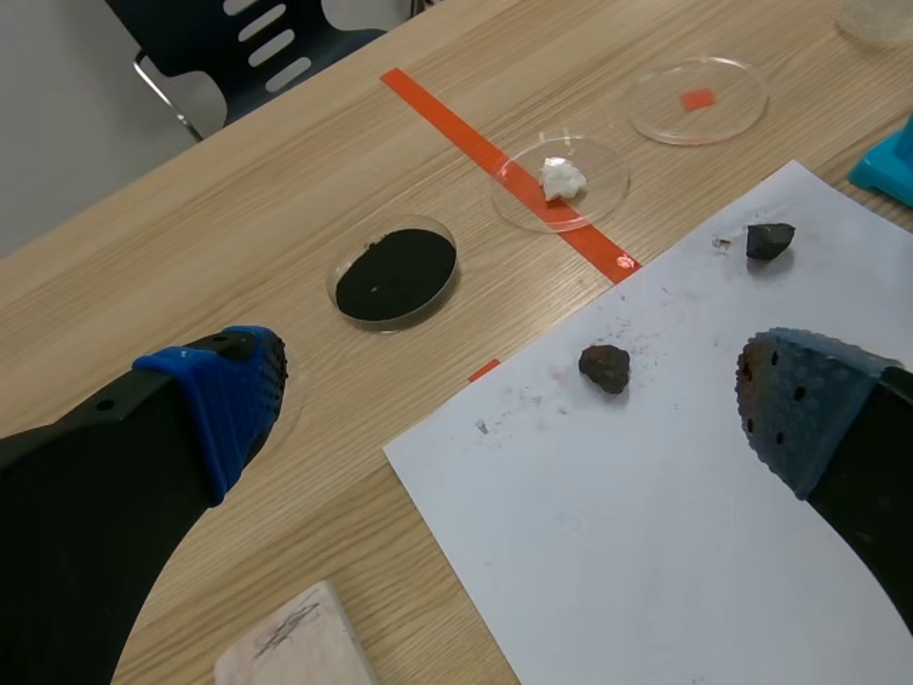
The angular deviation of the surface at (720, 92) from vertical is 89°.
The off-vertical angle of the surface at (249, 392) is 7°.
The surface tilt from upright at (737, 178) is 90°.
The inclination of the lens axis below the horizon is 54°.
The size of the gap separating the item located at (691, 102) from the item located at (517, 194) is 2.5cm.
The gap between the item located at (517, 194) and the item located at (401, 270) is 3.8cm.
